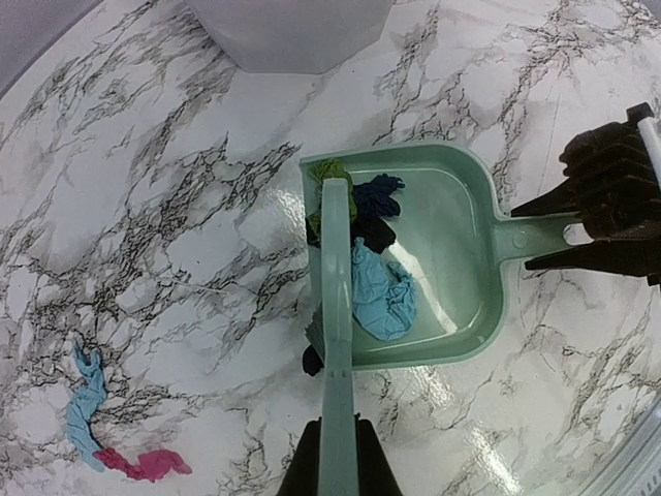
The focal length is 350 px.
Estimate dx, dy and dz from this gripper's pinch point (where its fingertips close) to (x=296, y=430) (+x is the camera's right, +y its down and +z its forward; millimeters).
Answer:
(-29, 71, 131)

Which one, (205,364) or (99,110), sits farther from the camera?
(99,110)

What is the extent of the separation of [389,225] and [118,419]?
0.852 feet

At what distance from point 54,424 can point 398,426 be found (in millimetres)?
304

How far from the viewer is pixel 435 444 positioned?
223mm

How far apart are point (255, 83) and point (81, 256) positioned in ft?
0.666

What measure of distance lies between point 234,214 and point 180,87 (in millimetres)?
128

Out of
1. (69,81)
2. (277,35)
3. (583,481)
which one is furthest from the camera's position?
(69,81)

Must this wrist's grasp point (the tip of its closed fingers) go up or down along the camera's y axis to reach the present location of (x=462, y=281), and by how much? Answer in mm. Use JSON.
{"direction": "up", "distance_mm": 36}

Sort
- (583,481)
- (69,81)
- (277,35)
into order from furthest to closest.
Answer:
(69,81) > (583,481) > (277,35)

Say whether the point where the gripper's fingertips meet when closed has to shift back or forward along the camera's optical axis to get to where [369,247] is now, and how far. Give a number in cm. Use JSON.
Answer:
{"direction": "forward", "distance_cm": 11.7}

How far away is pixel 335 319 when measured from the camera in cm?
14.1

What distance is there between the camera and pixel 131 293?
233 millimetres

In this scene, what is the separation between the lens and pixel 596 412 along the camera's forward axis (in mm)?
223

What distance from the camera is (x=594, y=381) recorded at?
0.743ft

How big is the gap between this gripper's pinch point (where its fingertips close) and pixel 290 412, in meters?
0.148

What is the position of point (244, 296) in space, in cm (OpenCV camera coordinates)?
(-6.4, 2.8, 23.4)

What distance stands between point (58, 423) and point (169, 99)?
305 mm

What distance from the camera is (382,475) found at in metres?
0.065

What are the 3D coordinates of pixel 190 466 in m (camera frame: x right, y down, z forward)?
(-0.113, 0.164, 0.220)

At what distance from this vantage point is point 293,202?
24.0 centimetres

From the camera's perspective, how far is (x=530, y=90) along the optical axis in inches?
9.97

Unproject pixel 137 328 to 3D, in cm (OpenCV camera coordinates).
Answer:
(-15.1, 5.5, 23.1)

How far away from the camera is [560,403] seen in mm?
225

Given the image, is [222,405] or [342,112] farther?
[342,112]

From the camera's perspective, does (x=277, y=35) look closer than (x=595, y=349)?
Yes

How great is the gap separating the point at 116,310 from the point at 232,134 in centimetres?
16.4
